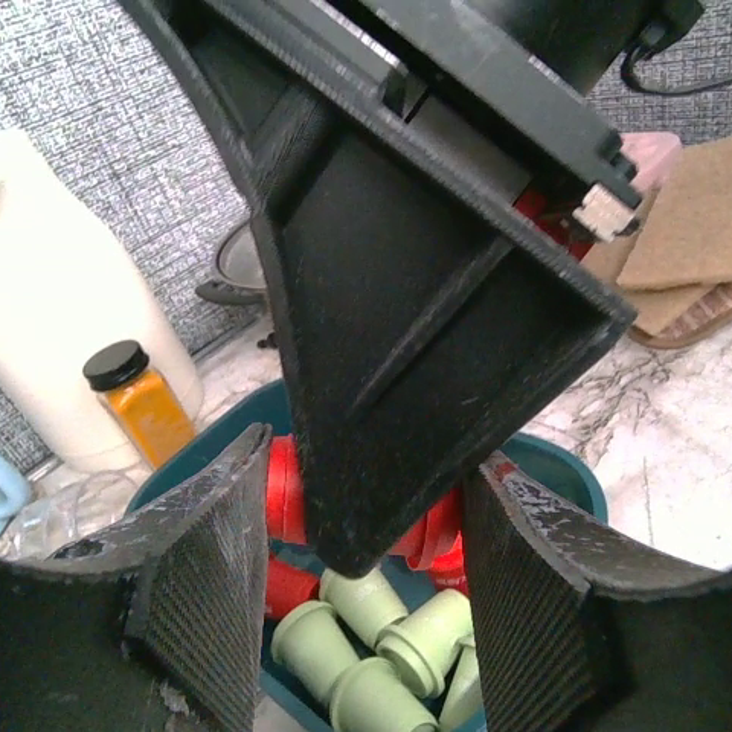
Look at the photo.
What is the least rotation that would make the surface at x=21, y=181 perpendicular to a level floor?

4°

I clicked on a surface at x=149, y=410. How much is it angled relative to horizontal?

90°

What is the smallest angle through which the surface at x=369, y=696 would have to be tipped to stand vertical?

77°

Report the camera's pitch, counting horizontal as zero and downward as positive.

34°

